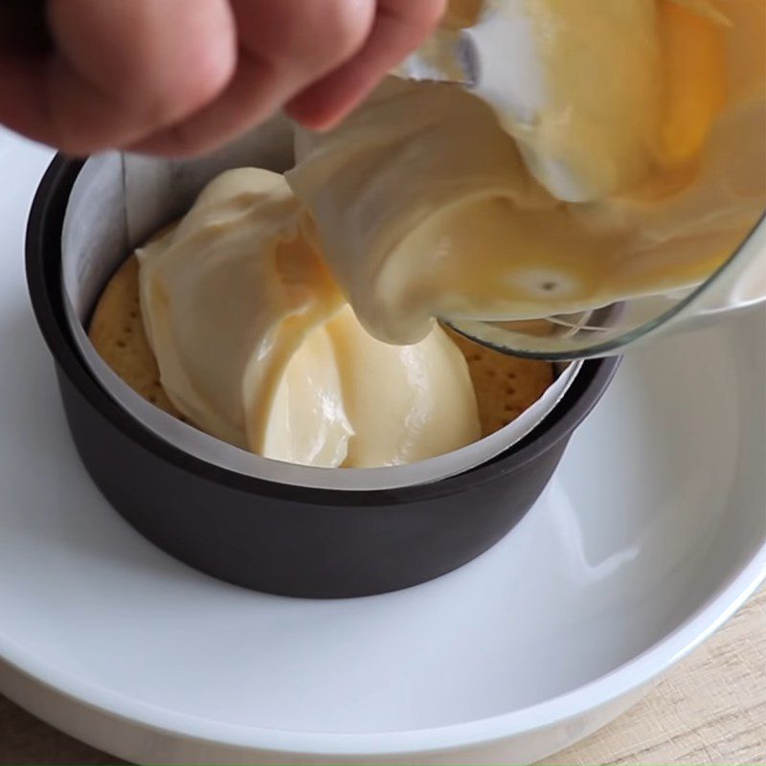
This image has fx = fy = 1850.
The estimated depth of the round cake pan seen at 281,511 from the camera is 18.7 inches.
